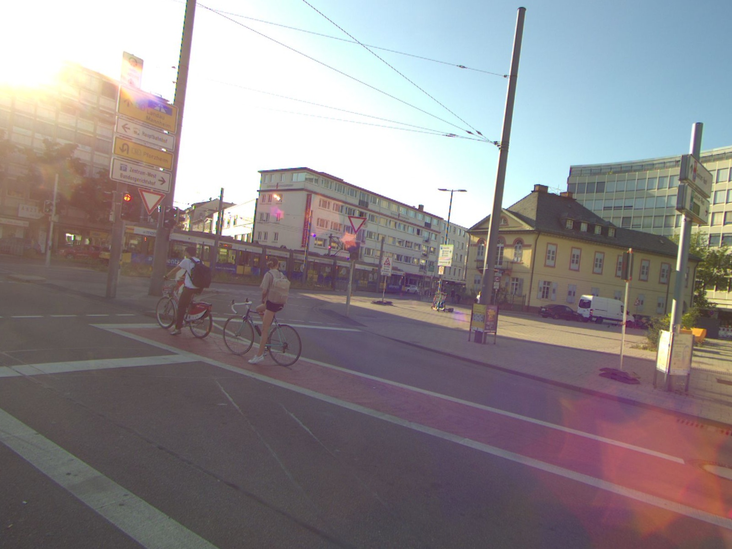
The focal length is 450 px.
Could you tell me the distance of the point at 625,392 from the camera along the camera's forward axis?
29.7ft

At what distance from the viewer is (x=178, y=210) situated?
17257mm

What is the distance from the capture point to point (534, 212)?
174 feet

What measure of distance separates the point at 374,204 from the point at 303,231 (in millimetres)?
17994

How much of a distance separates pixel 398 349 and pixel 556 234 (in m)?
44.0

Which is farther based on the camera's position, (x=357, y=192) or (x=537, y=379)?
(x=357, y=192)

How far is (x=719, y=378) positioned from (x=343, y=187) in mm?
63631

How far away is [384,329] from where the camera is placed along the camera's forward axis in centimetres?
1601

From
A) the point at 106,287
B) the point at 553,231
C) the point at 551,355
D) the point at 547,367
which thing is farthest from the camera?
the point at 553,231

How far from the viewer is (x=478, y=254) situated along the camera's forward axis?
185 ft

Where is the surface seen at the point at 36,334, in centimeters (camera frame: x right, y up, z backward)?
(-537, -94, -756)

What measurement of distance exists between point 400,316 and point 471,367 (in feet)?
42.8

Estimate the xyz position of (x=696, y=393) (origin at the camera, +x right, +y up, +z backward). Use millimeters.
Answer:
(7412, -2564, -9794)

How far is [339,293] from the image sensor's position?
38.6 metres

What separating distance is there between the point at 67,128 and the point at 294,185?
27679mm

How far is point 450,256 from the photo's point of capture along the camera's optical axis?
110 feet

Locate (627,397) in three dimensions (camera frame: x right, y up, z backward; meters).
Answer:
(5.12, -2.31, -8.58)

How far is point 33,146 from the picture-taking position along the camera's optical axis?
47.3 meters

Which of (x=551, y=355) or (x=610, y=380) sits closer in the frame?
(x=610, y=380)

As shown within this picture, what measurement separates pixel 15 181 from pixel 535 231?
5359cm

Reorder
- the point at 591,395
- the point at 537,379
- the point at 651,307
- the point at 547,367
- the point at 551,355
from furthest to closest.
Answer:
the point at 651,307, the point at 551,355, the point at 547,367, the point at 537,379, the point at 591,395

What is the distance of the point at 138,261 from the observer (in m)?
31.4
